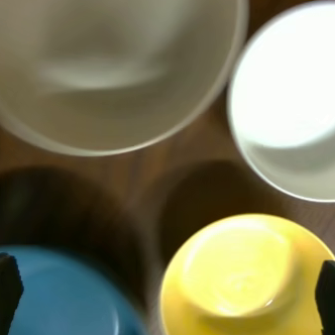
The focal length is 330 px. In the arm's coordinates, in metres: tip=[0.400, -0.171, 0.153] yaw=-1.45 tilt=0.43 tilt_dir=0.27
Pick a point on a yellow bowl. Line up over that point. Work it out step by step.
Yellow bowl: at (241, 273)
Going straight down, the gripper lands at: (178, 209)
Error right in the picture ≈ 0.049 m
Error up in the picture ≈ -0.048 m
Picture right, in the arm's axes = (cos(yaw), sin(yaw)) = (cos(-1.45), sin(-1.45)) = (0.121, -0.993)
Picture up, in the arm's axes = (-sin(yaw), cos(yaw)) = (0.993, 0.121)
Move = error right × picture right + error up × picture up = 0.049 × (0.121, -0.993) + (-0.048) × (0.993, 0.121) = (-0.042, -0.054) m
Target = tip + move = (0.400, -0.171) + (-0.042, -0.054) = (0.358, -0.225) m
Length of the move = √((-0.042)² + (-0.054)²) = 0.068 m
Lined up already (within 0.02 m)? 0.068 ≥ 0.02, so no
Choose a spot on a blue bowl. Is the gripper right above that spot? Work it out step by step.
Blue bowl: at (54, 298)
Going straight down, the gripper lands at: (178, 209)
Error right in the picture ≈ -0.099 m
Error up in the picture ≈ -0.074 m
Picture right, in the arm's axes = (cos(yaw), sin(yaw)) = (cos(-1.45), sin(-1.45)) = (0.121, -0.993)
Picture up, in the arm's axes = (-sin(yaw), cos(yaw)) = (0.993, 0.121)
Move = error right × picture right + error up × picture up = -0.099 × (0.121, -0.993) + (-0.074) × (0.993, 0.121) = (-0.085, 0.089) m
Target = tip + move = (0.400, -0.171) + (-0.085, 0.089) = (0.315, -0.082) m
Length of the move = √((-0.085)² + 0.089²) = 0.123 m
Lined up (within 0.02 m)? 0.123 ≥ 0.02, so no
